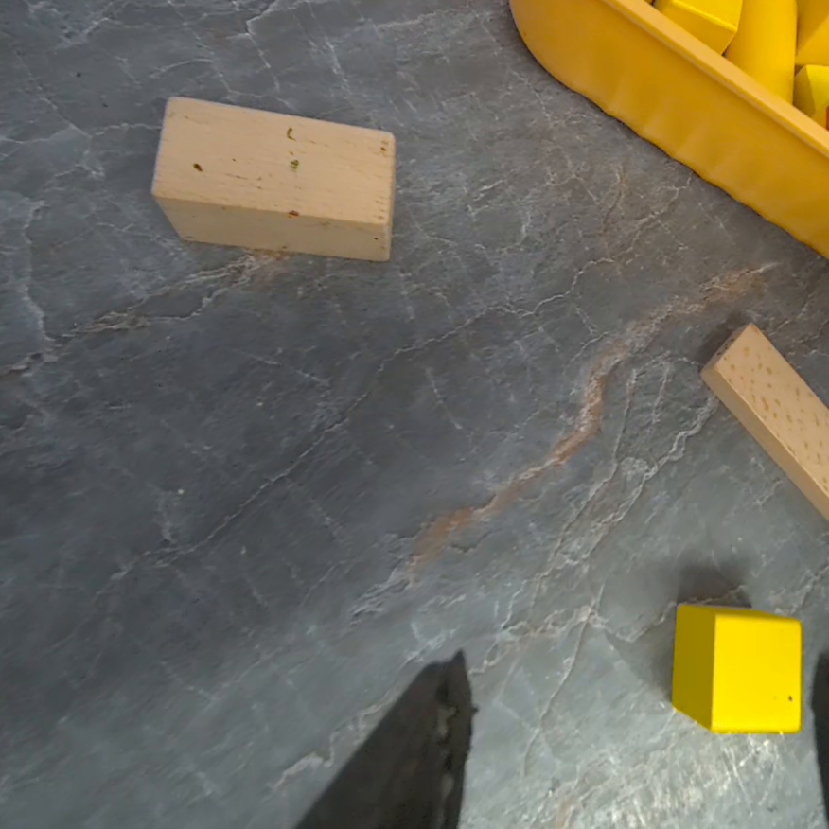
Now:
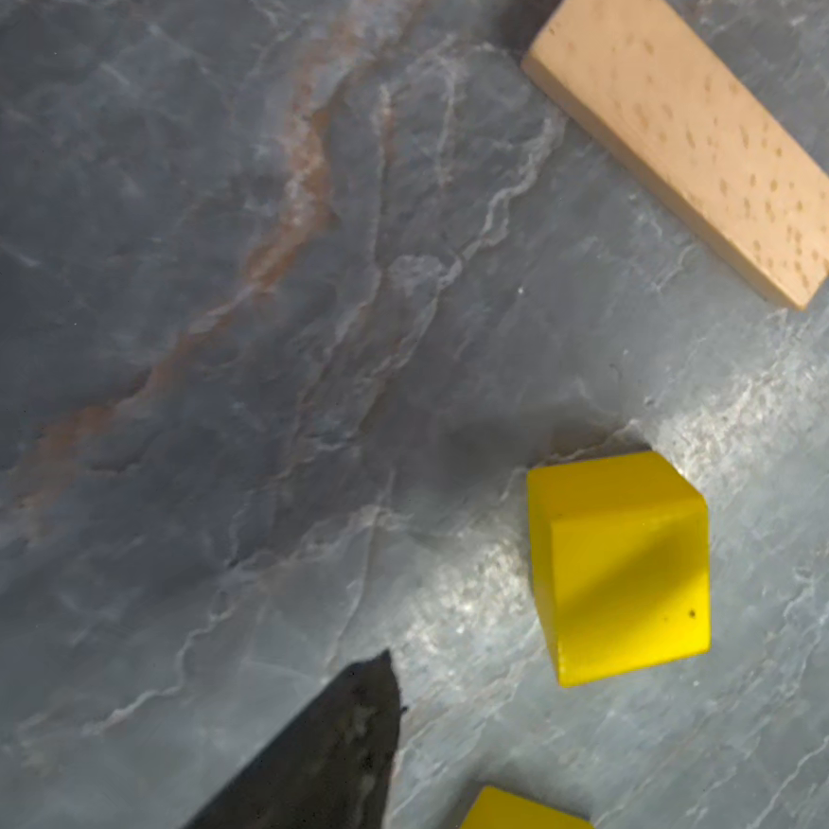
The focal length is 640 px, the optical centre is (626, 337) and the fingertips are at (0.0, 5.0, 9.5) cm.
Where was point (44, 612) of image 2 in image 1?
[400, 633]
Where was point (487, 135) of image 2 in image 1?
[679, 402]
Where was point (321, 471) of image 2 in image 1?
[564, 577]
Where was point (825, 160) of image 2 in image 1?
out of view
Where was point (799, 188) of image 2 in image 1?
out of view
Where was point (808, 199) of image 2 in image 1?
out of view
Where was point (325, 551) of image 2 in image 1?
[556, 631]
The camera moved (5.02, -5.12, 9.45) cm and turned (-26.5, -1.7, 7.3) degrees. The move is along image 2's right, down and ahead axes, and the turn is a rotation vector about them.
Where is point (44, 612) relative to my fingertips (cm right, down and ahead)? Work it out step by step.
In image 1: (400, 633)
Lens distortion: small
Without the rotation = (400, 633) rotated by (26.5, 1.7, -7.3) degrees = (460, 340)
Parallax in x = 460 - 44 = 416 px
Pixels from centre = 460 - 626 = -166 px
Depth = (focal length * move right - pixels from centre * move ahead) / parallax = (640 * 5.02 - (-166) * 9.45) / 416 = (3212.8 - (-1568.7)) / 416 = 4781.5 / 416 = 11.5 cm
Right of the camera: about -10.5 cm
Down from the camera: about 4.7 cm
Offset = (right, down, depth) - fingertips = (-10.5, 4.7, 11.5) - (0.0, 5.0, 9.5) = (-10.5, -0.3, 2.0) cm
Between the fingers? no
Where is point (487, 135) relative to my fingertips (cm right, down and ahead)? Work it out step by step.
In image 1: (679, 402)
Lens distortion: small
Without the rotation = (679, 402) rotated by (26.5, 1.7, -7.3) degrees = (691, 86)
Parallax in x = 691 - 487 = 204 px
Pixels from centre = 691 - 626 = 65 px
Depth = (focal length * move right - pixels from centre * move ahead) / parallax = (640 * 5.02 - 65 * 9.45) / 204 = (3212.8 - 614.25) / 204 = 2598.55 / 204 = 12.7 cm
Right of the camera: about -2.8 cm
Down from the camera: about -3.7 cm
Offset = (right, down, depth) - fingertips = (-2.8, -3.7, 12.7) - (0.0, 5.0, 9.5) = (-2.8, -8.7, 3.2) cm
Between the fingers? no
